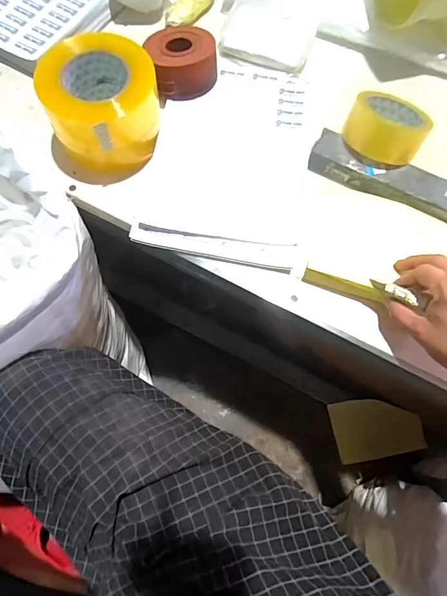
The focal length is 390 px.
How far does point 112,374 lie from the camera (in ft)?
1.675

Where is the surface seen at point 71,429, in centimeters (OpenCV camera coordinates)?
(-16.2, 14.0, 41.4)

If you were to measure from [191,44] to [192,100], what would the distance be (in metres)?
0.070

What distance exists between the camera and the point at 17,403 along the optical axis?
426 millimetres

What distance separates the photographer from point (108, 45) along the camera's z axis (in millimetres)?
424

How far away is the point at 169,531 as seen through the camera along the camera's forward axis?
0.386m

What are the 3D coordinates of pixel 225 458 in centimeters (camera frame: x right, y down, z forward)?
(0.3, 18.3, 44.2)

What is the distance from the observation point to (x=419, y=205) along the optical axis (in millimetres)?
503

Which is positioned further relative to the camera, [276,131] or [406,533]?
[406,533]

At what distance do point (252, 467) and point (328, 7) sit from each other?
0.656 meters

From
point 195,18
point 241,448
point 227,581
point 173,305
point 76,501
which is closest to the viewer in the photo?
point 227,581

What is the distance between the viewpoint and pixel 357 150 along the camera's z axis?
512 mm

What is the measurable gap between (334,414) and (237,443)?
0.496m

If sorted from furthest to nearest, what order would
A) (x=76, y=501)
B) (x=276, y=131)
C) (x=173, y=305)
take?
(x=173, y=305) > (x=276, y=131) > (x=76, y=501)

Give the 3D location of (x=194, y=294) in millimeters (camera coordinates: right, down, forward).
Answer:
(-78, -10, 1065)

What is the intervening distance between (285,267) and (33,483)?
0.381 metres

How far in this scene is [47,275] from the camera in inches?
16.53

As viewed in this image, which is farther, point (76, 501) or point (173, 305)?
point (173, 305)

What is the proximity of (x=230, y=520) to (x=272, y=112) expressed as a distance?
1.681 ft

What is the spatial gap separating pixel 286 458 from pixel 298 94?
71.2 cm

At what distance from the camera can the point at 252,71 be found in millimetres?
572

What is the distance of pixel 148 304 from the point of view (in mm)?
951

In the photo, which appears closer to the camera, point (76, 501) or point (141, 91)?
point (76, 501)
